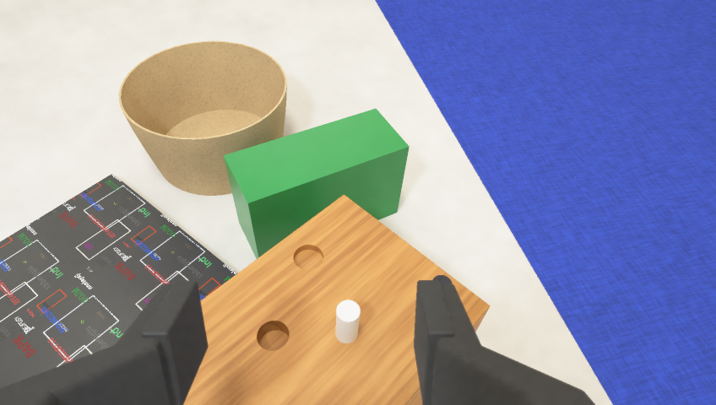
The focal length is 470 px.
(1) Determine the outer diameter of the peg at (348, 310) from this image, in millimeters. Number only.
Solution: 11
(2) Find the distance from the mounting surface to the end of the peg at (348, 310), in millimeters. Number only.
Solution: 23
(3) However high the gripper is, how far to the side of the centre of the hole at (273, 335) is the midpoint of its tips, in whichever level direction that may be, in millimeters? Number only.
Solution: 36
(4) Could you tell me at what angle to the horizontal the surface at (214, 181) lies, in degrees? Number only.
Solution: 81
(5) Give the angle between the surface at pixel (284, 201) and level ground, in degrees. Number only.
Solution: 90
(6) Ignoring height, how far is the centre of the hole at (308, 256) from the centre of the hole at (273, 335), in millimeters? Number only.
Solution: 48
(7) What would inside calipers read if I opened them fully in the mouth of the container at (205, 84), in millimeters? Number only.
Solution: 122
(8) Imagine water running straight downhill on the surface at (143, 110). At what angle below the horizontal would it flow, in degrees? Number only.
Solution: 82
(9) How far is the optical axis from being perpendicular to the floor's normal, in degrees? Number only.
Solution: 50
